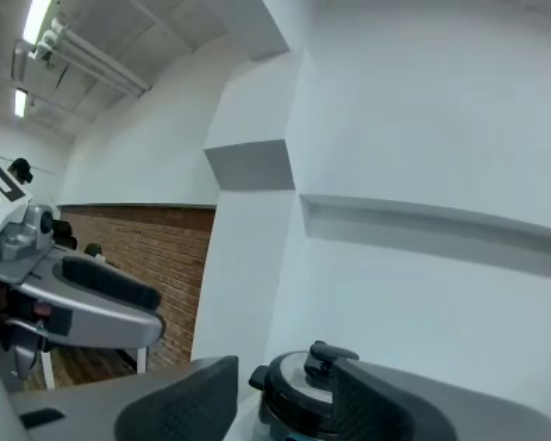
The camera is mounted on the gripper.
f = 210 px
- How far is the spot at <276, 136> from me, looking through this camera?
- about 75.0 cm
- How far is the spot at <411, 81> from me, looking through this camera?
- about 76.1 cm
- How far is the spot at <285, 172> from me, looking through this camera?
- about 81.0 cm
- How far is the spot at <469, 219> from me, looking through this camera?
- about 61.6 cm
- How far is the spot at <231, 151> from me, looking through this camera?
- about 85.9 cm
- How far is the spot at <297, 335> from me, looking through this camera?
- about 85.4 cm
